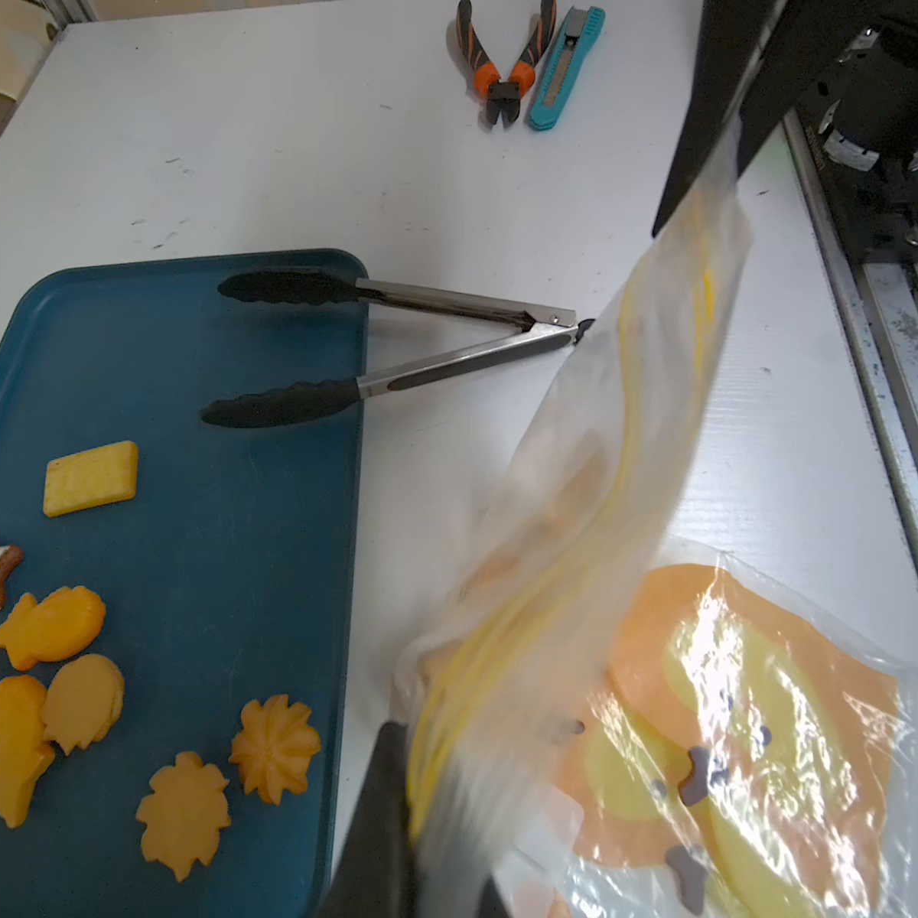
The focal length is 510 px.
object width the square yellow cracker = 0.034 meters
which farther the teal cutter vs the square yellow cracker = The teal cutter
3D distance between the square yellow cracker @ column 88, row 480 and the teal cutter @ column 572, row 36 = 0.492 meters
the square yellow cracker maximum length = 0.058 meters
